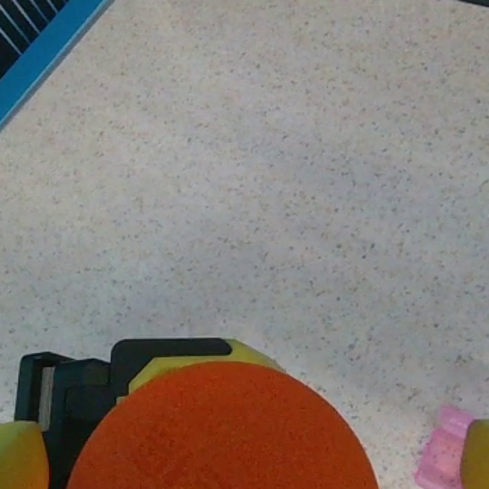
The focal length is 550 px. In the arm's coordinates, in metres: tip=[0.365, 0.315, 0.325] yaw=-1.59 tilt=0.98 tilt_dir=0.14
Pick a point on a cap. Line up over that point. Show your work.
Cap: at (215, 443)
Where the gripper would land: (252, 448)
Offset right in the image ≈ -0.004 m
Offset up in the image ≈ 0.000 m
Image right, in the arm's axes = (cos(yaw), sin(yaw)) = (cos(-1.59), sin(-1.59)) = (-0.019, -1.000)
Image up, in the arm's axes = (-sin(yaw), cos(yaw)) = (1.000, -0.019)
Move = offset right * image right + offset up * image up = -0.004 * (-0.019, -1.000) + 0.000 * (1.000, -0.019) = (0.000, 0.004) m
Goal = tip + move = (0.365, 0.315) + (0.000, 0.004) = (0.365, 0.319) m
Length of the move = sqrt(0.000^2 + 0.004^2) = 0.004 m
Lined up already (within 0.02 m)? 0.004 < 0.02, so yes
